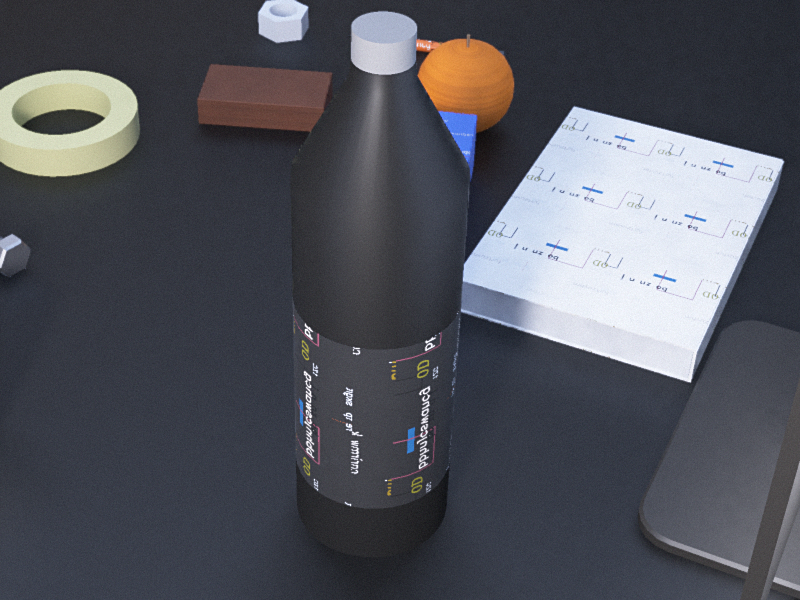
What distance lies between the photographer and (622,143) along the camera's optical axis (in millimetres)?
1128

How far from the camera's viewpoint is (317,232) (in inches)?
27.84

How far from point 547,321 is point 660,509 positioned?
173 mm

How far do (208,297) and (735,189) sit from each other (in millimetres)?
391

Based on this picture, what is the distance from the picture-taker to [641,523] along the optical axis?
2.800 feet

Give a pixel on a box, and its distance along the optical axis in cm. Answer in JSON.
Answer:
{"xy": [263, 97], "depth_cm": 117.1}

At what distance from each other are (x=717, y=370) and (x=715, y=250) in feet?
0.35

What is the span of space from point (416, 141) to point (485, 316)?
0.33 metres

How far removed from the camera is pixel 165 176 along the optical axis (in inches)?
44.23

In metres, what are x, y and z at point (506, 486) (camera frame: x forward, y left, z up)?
(0.882, -0.063, -0.111)

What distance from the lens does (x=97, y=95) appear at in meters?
1.18

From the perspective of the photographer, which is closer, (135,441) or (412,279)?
(412,279)

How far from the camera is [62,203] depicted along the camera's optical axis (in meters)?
1.09

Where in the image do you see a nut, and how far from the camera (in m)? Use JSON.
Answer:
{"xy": [283, 20], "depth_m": 1.276}

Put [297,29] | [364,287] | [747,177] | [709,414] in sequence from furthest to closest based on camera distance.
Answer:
[297,29] → [747,177] → [709,414] → [364,287]

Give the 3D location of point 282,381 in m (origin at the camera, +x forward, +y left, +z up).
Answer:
(0.948, 0.075, -0.052)

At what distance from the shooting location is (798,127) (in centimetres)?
120.5

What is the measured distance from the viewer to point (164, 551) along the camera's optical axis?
2.739 ft

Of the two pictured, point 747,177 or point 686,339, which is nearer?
point 686,339
